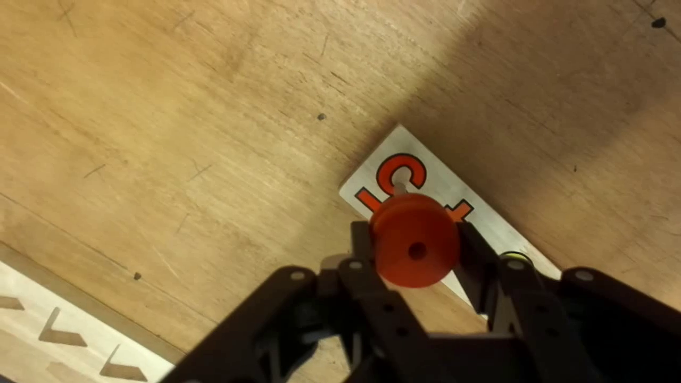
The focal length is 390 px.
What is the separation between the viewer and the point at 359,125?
0.223 metres

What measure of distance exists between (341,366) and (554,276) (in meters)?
0.157

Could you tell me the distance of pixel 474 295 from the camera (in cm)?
14.2

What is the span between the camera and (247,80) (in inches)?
8.63

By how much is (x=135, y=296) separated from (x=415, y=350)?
25.3 cm

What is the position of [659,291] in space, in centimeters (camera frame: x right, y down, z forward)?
(19.7, 6.0, 24.3)

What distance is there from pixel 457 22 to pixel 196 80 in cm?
14.5

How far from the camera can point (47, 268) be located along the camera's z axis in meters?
0.271

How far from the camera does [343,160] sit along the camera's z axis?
0.757 ft

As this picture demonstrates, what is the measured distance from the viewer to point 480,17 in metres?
0.200

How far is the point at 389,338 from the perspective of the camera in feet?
0.281

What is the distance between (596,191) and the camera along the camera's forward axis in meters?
0.226

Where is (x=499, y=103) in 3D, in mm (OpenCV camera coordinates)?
(86, -49, 214)

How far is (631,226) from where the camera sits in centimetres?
23.1

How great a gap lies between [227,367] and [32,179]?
24.4 centimetres

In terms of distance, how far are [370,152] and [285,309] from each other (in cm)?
14.0

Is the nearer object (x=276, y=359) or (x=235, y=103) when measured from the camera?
(x=276, y=359)

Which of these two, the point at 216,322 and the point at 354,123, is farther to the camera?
the point at 216,322

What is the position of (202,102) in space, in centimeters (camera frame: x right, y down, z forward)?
(-8.0, -5.3, 22.5)

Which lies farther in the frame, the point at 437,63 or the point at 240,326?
the point at 437,63

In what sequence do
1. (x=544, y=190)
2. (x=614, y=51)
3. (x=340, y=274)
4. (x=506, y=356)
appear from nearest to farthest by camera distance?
(x=506, y=356) → (x=340, y=274) → (x=614, y=51) → (x=544, y=190)

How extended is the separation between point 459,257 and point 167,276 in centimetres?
20.1

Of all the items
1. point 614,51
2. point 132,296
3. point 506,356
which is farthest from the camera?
point 132,296
